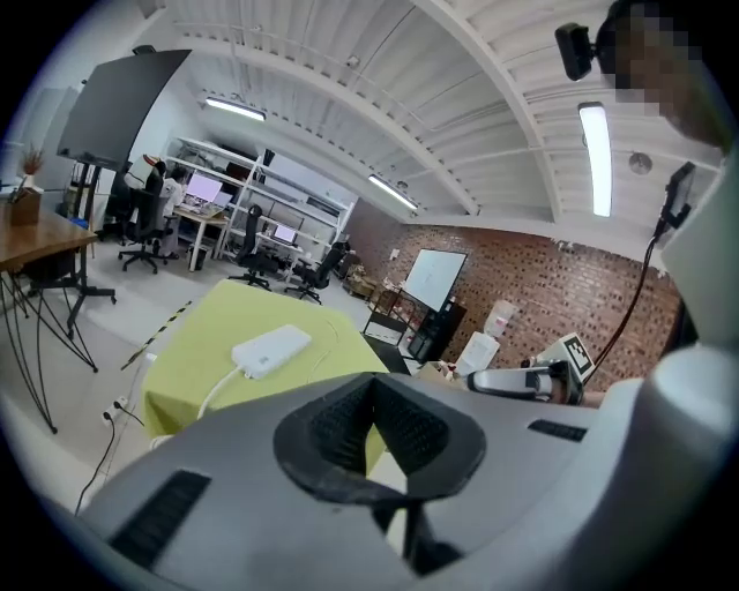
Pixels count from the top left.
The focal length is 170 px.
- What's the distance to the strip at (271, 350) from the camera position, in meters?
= 0.4
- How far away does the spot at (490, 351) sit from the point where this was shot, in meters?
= 1.9
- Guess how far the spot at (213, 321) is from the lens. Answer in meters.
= 0.4
